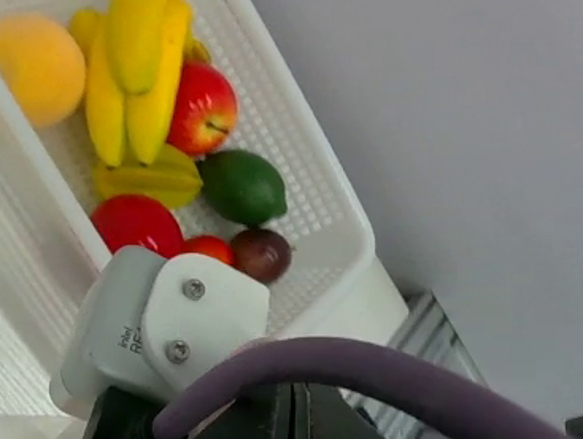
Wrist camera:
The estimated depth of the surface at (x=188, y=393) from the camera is 11.6 centimeters.
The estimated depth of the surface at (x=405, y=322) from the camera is 75.9 centimeters.
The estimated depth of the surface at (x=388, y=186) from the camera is 76.3 centimeters.
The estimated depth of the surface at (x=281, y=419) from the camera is 9.7 centimeters.
